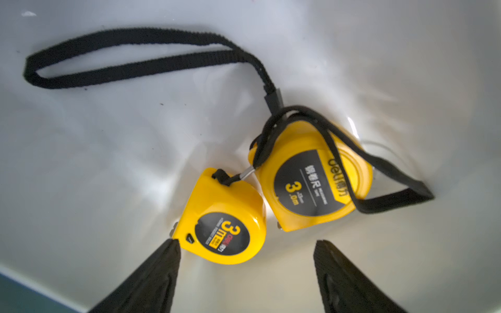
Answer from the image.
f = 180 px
Q: in the end effector's frame, how should the end effector translate to align with the tape measure at pixel (x=312, y=164)? (in centimetres) Round it. right 3; up 5
How much more must the gripper move forward for its fingers to be level with the tape measure at pixel (x=312, y=164)? (in centimetres) Round it. 1
